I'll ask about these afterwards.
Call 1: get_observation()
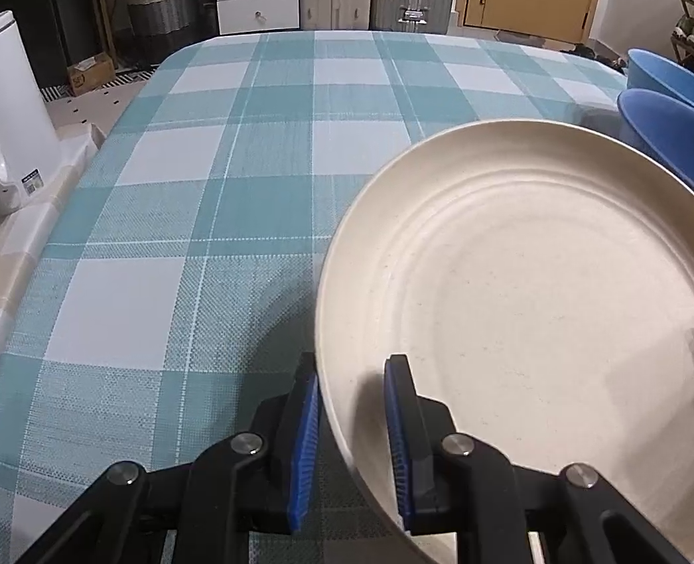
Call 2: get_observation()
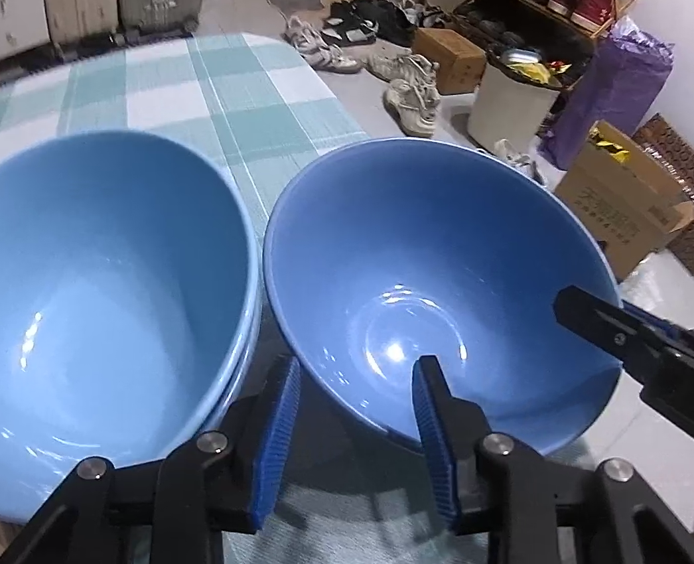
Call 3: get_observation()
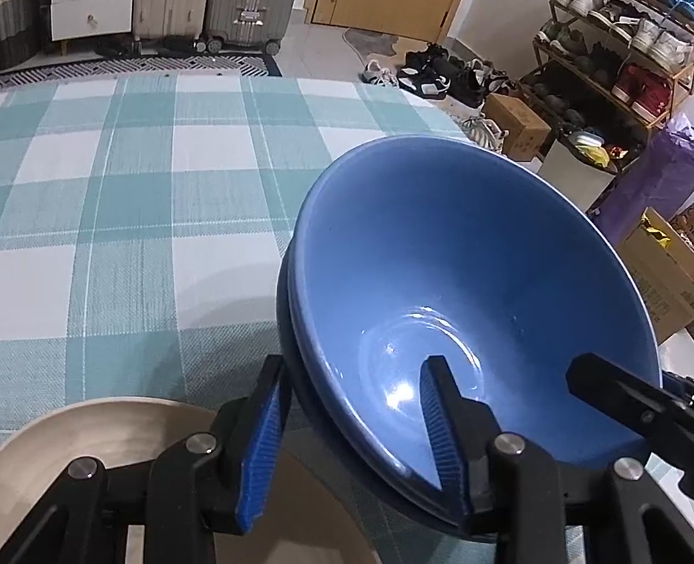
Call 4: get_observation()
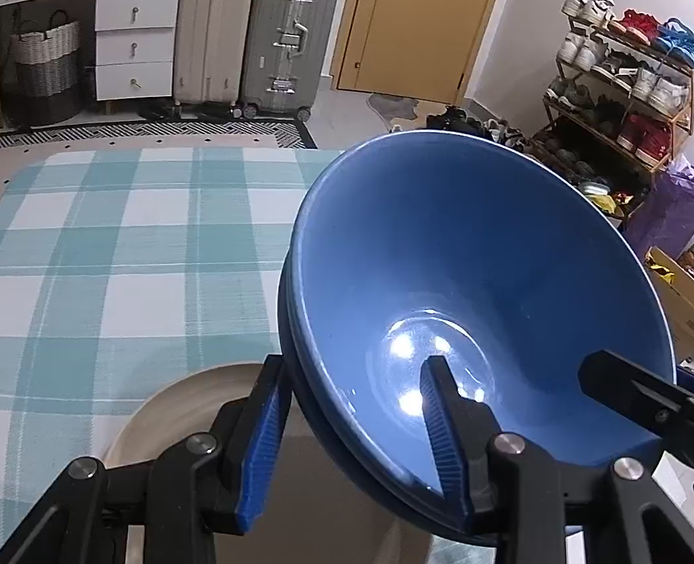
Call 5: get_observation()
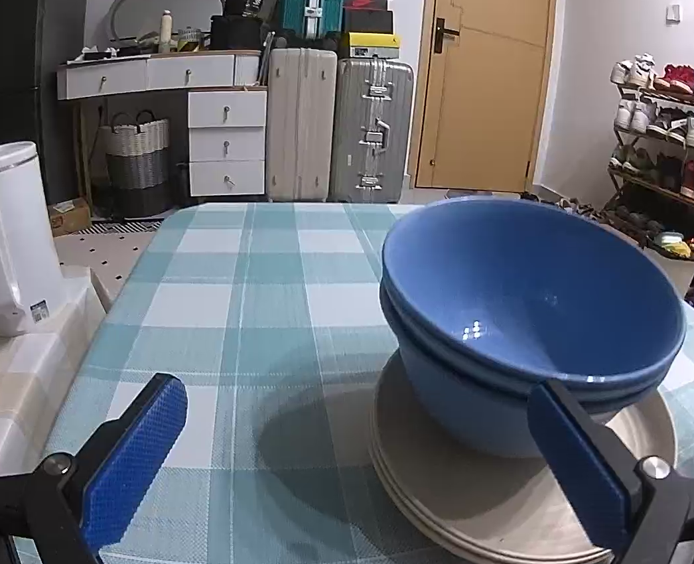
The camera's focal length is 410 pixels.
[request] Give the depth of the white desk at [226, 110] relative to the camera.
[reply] Looking through the camera, the white desk at [226, 110] is about 2.040 meters away.
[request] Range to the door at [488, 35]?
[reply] Seen from the camera, the door at [488, 35] lies at a depth of 2.606 meters.
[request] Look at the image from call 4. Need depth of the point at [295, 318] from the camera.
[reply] The point at [295, 318] lies at roughly 0.120 meters from the camera.
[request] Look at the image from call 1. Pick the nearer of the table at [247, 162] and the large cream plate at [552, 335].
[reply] From the camera's viewpoint, the closer of the table at [247, 162] and the large cream plate at [552, 335] is the large cream plate.
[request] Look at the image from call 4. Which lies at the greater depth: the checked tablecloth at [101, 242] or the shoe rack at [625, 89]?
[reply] Between the checked tablecloth at [101, 242] and the shoe rack at [625, 89], the object deeper in the scene is the shoe rack.
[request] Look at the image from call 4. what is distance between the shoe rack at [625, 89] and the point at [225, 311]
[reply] The 3D distance between the shoe rack at [625, 89] and the point at [225, 311] comes to 2.045 meters.
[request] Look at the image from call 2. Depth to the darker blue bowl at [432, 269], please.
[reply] Judging by eye, the darker blue bowl at [432, 269] is 0.242 meters from the camera.
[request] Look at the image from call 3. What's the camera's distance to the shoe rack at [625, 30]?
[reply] The shoe rack at [625, 30] lies at roughly 1.249 meters from the camera.
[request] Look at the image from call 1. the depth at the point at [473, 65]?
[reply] The range from the camera to the point at [473, 65] is 0.512 meters.
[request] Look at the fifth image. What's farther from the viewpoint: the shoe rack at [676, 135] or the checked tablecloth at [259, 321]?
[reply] Ranking the shoe rack at [676, 135] and the checked tablecloth at [259, 321] by depth, the farther comes out as the shoe rack.
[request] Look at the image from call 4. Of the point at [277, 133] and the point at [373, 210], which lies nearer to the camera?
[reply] Looking at the point at [277, 133] and the point at [373, 210], the camera sits closer to the point at [373, 210].
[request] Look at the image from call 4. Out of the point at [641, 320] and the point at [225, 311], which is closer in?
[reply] Between the point at [641, 320] and the point at [225, 311], the lens is nearest to the point at [641, 320].
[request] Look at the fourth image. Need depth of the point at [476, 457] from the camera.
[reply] The point at [476, 457] appears at a camera distance of 0.081 meters.
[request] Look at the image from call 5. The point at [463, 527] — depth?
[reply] The range from the camera to the point at [463, 527] is 0.223 meters.
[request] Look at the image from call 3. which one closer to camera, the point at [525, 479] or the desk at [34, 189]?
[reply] Of the point at [525, 479] and the desk at [34, 189], the shallower in depth is the point at [525, 479].
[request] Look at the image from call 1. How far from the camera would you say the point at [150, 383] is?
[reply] The camera sees the point at [150, 383] at a depth of 0.211 meters.
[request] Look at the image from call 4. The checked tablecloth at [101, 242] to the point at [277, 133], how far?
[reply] Taking depth into account, the checked tablecloth at [101, 242] and the point at [277, 133] are 1.761 meters apart.
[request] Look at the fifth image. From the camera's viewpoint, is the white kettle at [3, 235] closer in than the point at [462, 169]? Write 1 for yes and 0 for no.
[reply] 1
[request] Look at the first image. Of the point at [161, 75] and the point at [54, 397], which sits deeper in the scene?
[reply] Depth comparison of the point at [161, 75] and the point at [54, 397]: the farther is the point at [161, 75].
